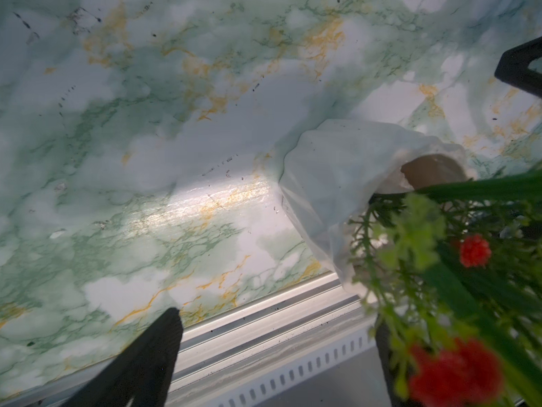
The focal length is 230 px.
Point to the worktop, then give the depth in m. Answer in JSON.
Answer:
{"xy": [79, 141], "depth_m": 0.126}

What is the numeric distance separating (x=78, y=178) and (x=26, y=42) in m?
0.06

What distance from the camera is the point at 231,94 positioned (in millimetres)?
139

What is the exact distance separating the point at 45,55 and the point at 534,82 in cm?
26.8

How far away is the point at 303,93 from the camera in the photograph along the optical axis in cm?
15.2

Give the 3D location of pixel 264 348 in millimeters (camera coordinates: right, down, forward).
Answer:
(-6, 133, 230)

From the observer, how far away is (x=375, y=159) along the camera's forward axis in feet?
0.32

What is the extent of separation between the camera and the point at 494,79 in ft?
0.64

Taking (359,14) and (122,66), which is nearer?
(122,66)

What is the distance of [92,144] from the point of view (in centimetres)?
12.9

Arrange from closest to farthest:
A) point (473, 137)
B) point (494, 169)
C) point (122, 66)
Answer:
point (122, 66) < point (473, 137) < point (494, 169)

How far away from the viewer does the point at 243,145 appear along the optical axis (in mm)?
153

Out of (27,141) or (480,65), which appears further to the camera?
(480,65)

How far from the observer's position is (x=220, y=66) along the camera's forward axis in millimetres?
132

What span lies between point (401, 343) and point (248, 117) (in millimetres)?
132

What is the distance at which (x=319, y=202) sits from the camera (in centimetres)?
11.5

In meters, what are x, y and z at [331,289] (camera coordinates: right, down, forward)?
(0.060, 0.079, 0.229)

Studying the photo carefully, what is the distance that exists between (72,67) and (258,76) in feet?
0.32
